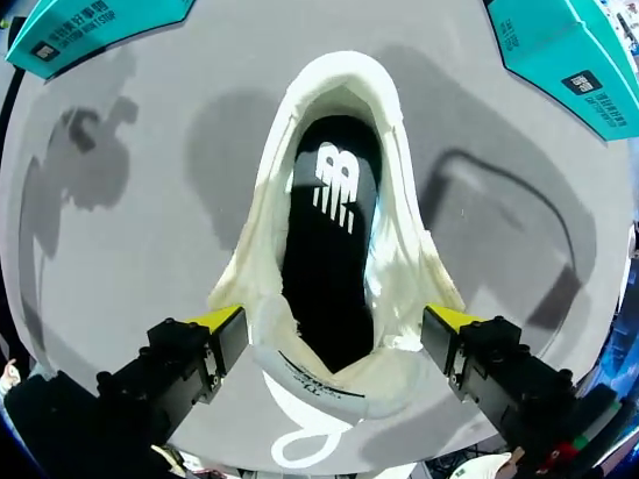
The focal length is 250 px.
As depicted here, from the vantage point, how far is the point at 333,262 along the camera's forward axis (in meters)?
0.169

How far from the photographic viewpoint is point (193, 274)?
207 millimetres

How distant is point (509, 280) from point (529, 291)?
52 millimetres

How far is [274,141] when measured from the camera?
11.4cm

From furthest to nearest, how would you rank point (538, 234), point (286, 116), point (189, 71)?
point (538, 234), point (189, 71), point (286, 116)

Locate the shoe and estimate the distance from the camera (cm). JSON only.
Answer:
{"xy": [411, 262], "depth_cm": 12.0}

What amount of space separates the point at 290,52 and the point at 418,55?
5.14 inches

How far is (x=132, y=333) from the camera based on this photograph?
21.3 cm

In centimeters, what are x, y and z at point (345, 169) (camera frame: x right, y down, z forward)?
(1.7, -4.7, 15.9)

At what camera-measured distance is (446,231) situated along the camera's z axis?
211 mm

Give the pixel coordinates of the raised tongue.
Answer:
(305, 376)

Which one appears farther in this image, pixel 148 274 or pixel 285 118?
pixel 148 274

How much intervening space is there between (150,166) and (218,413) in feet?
0.946

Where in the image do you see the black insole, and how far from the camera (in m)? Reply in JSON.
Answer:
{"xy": [332, 234], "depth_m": 0.166}

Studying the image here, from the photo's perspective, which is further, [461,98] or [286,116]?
[461,98]

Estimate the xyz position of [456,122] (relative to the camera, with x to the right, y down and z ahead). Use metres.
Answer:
(0.136, -0.114, 0.197)

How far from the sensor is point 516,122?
19.8 cm

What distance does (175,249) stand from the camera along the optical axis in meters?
0.203

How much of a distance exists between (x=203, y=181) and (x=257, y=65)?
120 mm

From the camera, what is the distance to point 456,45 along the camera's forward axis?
0.601ft
